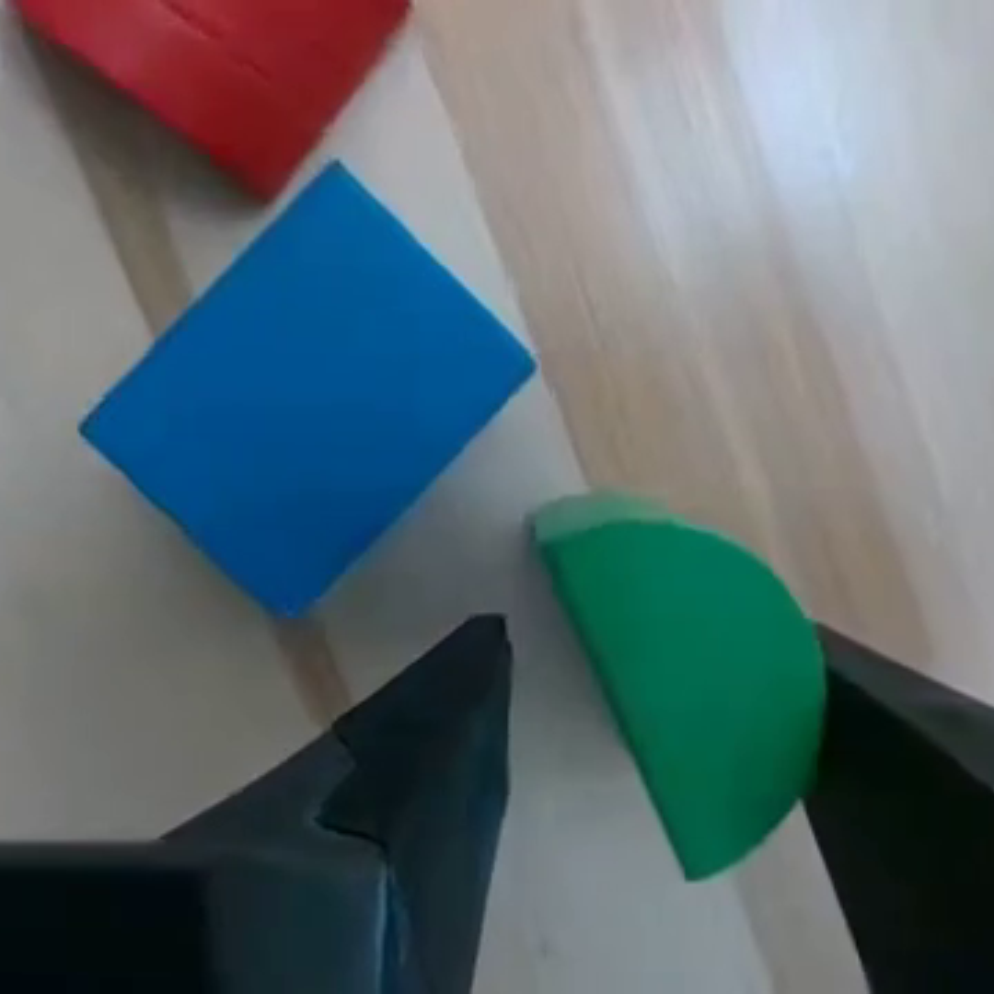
To steer the gripper toward the blue cube near (310, 385), which vertical direction in the image is correct?
up
To end up at the blue cube near (310, 385), should the green half-round block near (691, 666) be nudged left or right?
left
On screen, must the blue cube near (310, 385) move down or up to reach the green half-round block near (691, 666)?
down
